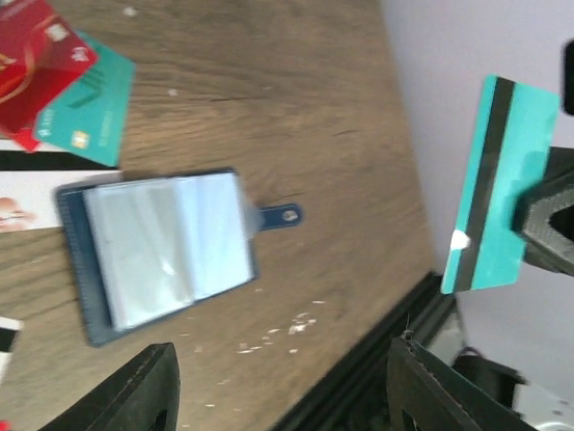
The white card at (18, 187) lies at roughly 24 centimeters from the camera.
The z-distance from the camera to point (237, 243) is 35 centimeters.
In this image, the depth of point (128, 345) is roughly 28 centimeters.
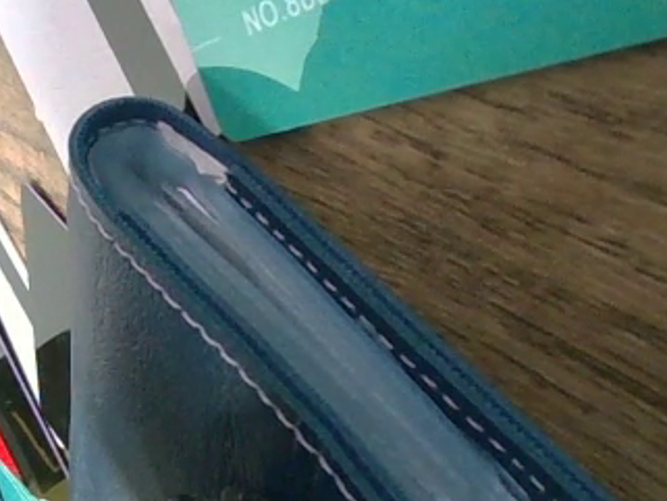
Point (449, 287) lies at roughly 8 centimeters from the camera.
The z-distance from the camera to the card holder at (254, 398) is 8 centimeters.
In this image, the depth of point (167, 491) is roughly 11 centimeters.
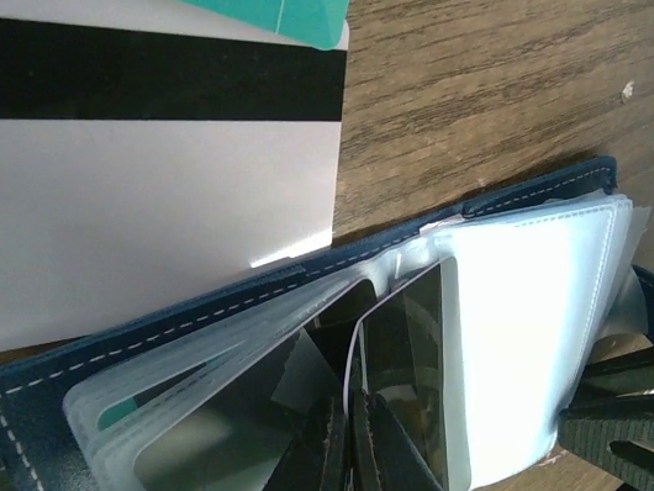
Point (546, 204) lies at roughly 12 centimeters from the camera.
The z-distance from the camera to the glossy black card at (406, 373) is 11 centimeters.
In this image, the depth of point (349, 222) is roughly 10 centimeters.
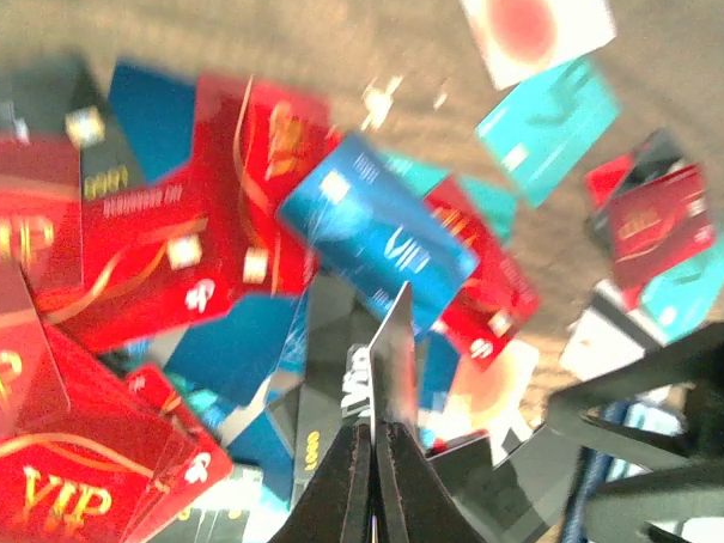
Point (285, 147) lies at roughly 20 centimeters from the camera.
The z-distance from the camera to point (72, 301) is 17 centimeters.
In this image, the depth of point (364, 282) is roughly 20 centimeters.
